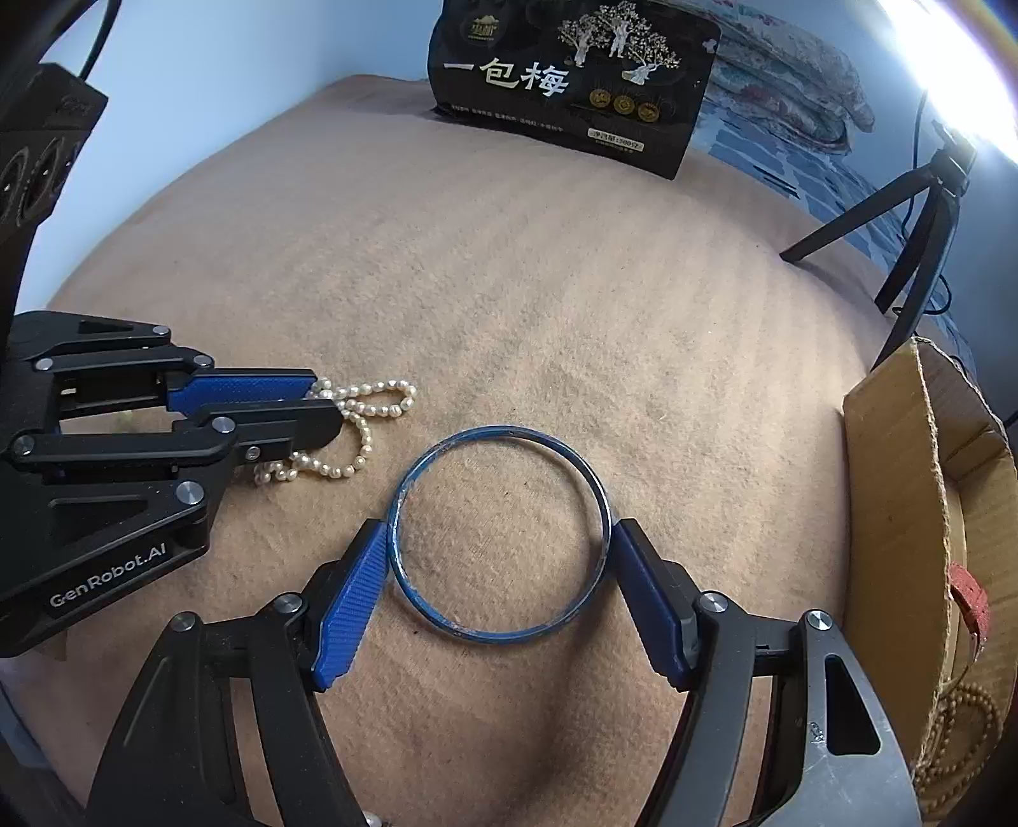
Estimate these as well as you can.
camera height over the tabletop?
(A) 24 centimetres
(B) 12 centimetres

B

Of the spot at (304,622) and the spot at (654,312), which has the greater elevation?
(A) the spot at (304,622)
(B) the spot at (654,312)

A

